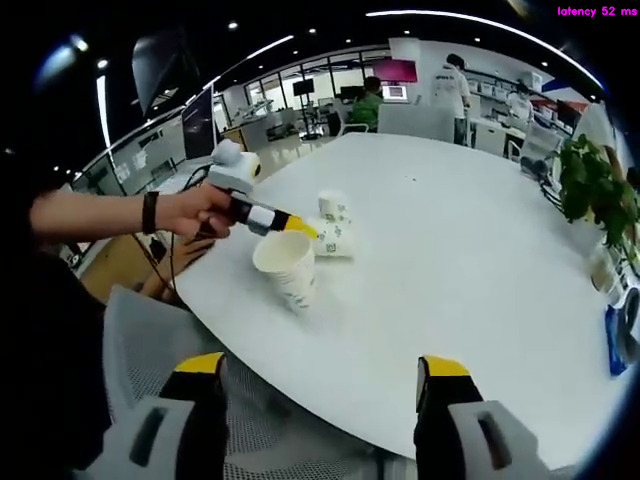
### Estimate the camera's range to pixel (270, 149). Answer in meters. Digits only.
4.010

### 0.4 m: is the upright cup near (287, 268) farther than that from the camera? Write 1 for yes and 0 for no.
0

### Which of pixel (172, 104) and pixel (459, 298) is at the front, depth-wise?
pixel (459, 298)

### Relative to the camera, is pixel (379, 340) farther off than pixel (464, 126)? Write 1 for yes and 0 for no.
0

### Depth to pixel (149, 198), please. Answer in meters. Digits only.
0.214

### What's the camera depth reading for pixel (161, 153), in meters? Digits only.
3.788

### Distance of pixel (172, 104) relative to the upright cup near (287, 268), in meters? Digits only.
6.426

